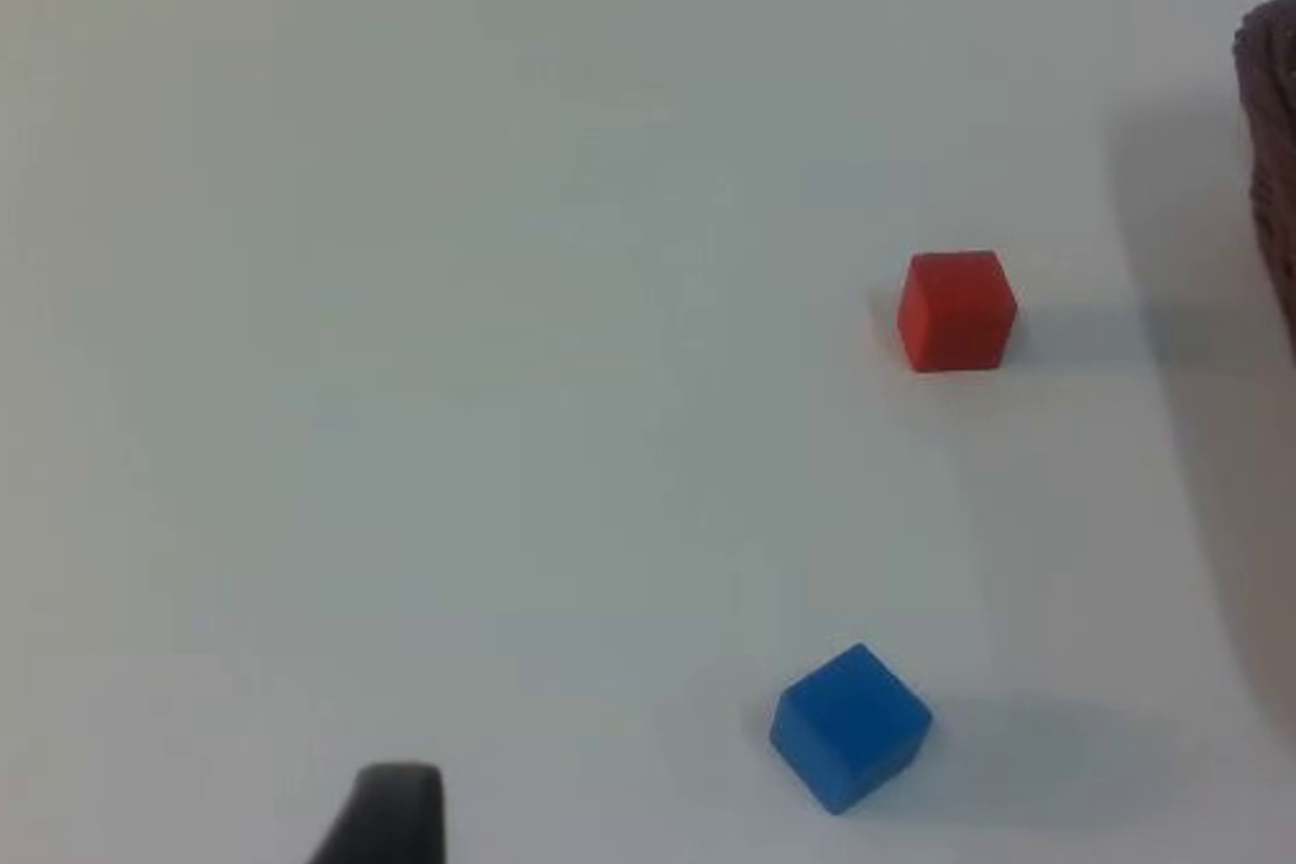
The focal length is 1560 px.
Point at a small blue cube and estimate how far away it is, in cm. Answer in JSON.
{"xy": [849, 727], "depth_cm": 41.9}
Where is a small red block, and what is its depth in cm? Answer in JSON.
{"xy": [957, 308], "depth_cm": 51.8}
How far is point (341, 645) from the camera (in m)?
0.469
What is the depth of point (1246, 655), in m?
0.460
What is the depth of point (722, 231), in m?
0.585
